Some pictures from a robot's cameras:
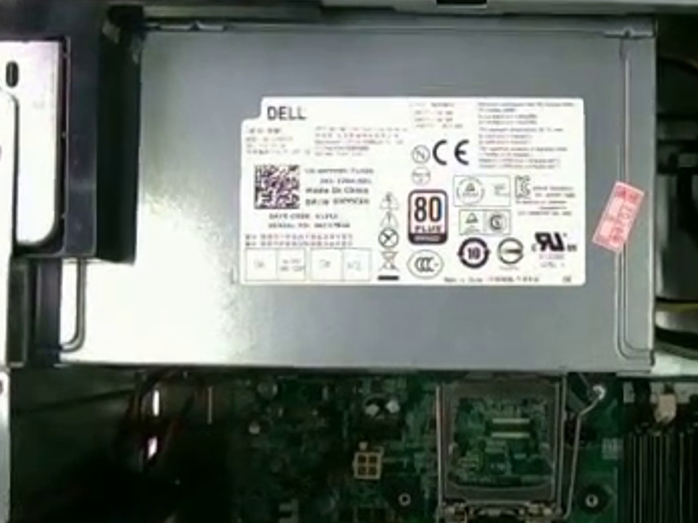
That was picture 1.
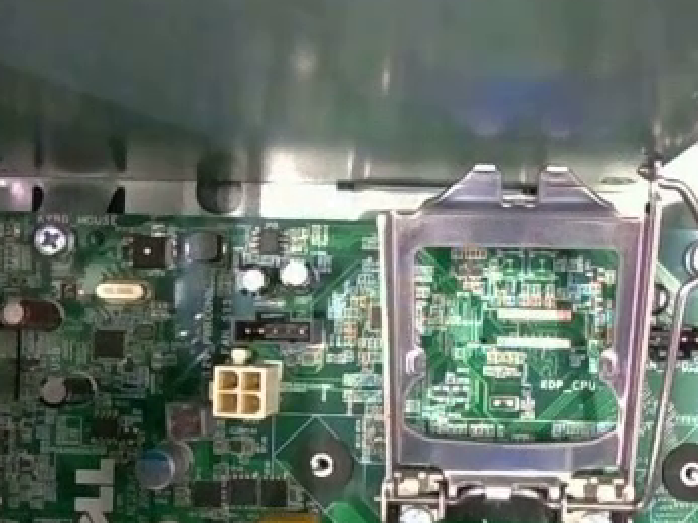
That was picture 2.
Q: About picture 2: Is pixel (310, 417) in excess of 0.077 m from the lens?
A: Yep.
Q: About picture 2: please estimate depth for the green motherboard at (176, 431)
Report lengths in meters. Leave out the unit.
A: 0.162
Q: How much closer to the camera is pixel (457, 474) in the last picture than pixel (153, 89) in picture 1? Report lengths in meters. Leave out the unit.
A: 0.036
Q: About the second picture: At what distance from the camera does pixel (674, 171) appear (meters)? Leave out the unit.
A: 0.165
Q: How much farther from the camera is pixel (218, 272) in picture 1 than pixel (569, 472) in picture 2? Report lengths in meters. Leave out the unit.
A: 0.035
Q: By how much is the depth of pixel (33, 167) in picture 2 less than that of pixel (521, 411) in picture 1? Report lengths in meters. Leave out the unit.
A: 0.140
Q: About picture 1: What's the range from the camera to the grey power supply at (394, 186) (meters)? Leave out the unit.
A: 0.181
